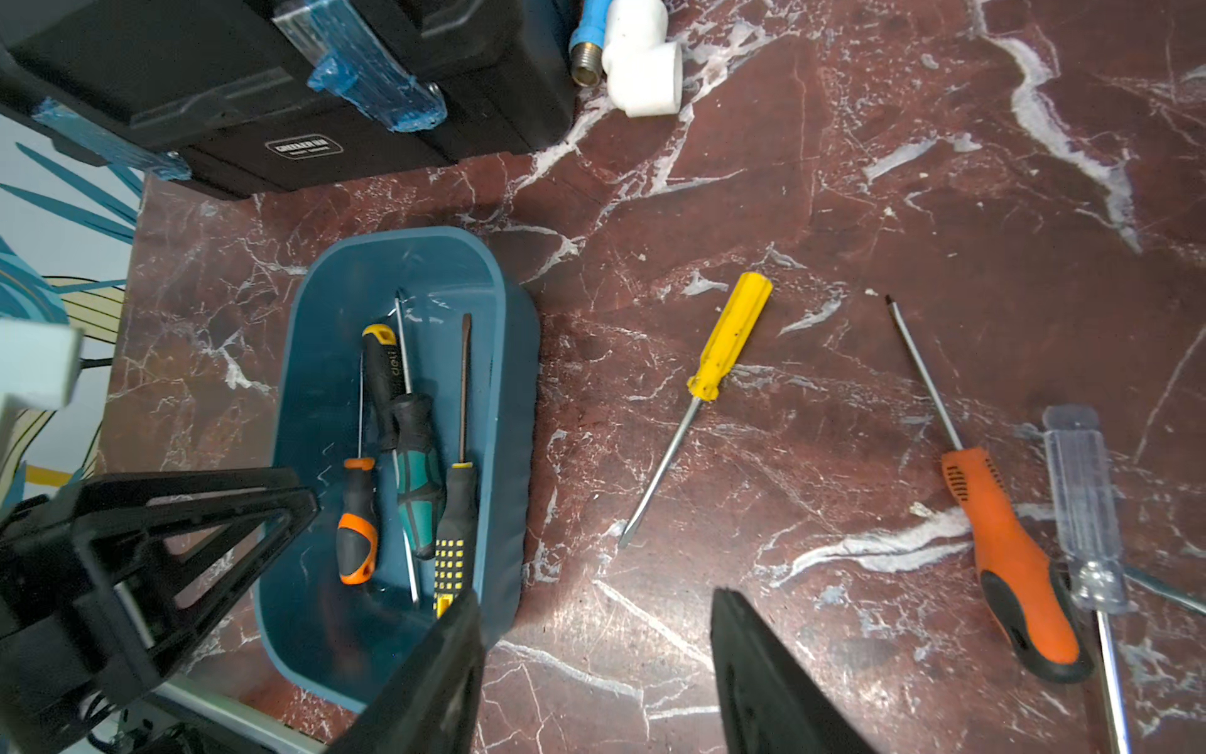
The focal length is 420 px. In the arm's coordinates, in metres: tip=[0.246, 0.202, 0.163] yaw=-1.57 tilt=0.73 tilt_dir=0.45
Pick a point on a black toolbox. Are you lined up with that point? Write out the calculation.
Black toolbox: pixel (186, 74)
Where the gripper would land if it went straight down: (694, 520)
Error right in the image ≈ -0.263 m
Error up in the image ≈ 0.231 m
Image right, in the arm's axes = (cos(yaw), sin(yaw)) = (cos(-1.57), sin(-1.57)) = (0.001, -1.000)
Image up, in the arm's axes = (-sin(yaw), cos(yaw)) = (1.000, 0.001)
Move = error right × image right + error up × image up = -0.263 × (0.001, -1.000) + 0.231 × (1.000, 0.001) = (0.231, 0.263) m
Target = tip + move = (0.246, 0.202) + (0.231, 0.263) = (0.477, 0.465) m
Length of the move = √(0.231² + 0.263²) = 0.350 m
Lined up (within 0.02 m)? 0.350 ≥ 0.02, so no
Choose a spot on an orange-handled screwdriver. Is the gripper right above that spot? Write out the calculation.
Orange-handled screwdriver: pixel (1024, 587)
Where the gripper would land if it went straight down: (694, 520)
Error right in the image ≈ 0.129 m
Error up in the image ≈ -0.013 m
Image right, in the arm's axes = (cos(yaw), sin(yaw)) = (cos(-1.57), sin(-1.57)) = (0.001, -1.000)
Image up, in the arm's axes = (-sin(yaw), cos(yaw)) = (1.000, 0.001)
Move = error right × image right + error up × image up = 0.129 × (0.001, -1.000) + (-0.013) × (1.000, 0.001) = (-0.013, -0.129) m
Target = tip + move = (0.246, 0.202) + (-0.013, -0.129) = (0.233, 0.073) m
Length of the move = √((-0.013)² + (-0.129)²) = 0.130 m
Lined up (within 0.02 m)? 0.130 ≥ 0.02, so no
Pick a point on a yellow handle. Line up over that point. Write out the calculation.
Yellow handle: pixel (730, 333)
Where the gripper would land if it went straight down: (694, 520)
Error right in the image ≈ 0.024 m
Error up in the image ≈ 0.092 m
Image right, in the arm's axes = (cos(yaw), sin(yaw)) = (cos(-1.57), sin(-1.57)) = (0.001, -1.000)
Image up, in the arm's axes = (-sin(yaw), cos(yaw)) = (1.000, 0.001)
Move = error right × image right + error up × image up = 0.024 × (0.001, -1.000) + 0.092 × (1.000, 0.001) = (0.092, -0.024) m
Target = tip + move = (0.246, 0.202) + (0.092, -0.024) = (0.338, 0.178) m
Length of the move = √(0.092² + (-0.024)²) = 0.095 m
Lined up to begin with (within 0.02 m)? 0.095 ≥ 0.02, so no
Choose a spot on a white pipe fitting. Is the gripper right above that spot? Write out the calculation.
White pipe fitting: pixel (642, 61)
Where the gripper would land if it went straight down: (694, 520)
Error right in the image ≈ -0.015 m
Error up in the image ≈ 0.238 m
Image right, in the arm's axes = (cos(yaw), sin(yaw)) = (cos(-1.57), sin(-1.57)) = (0.001, -1.000)
Image up, in the arm's axes = (-sin(yaw), cos(yaw)) = (1.000, 0.001)
Move = error right × image right + error up × image up = -0.015 × (0.001, -1.000) + 0.238 × (1.000, 0.001) = (0.238, 0.015) m
Target = tip + move = (0.246, 0.202) + (0.238, 0.015) = (0.484, 0.217) m
Length of the move = √(0.238² + 0.015²) = 0.238 m
Lined up (within 0.02 m)? 0.238 ≥ 0.02, so no
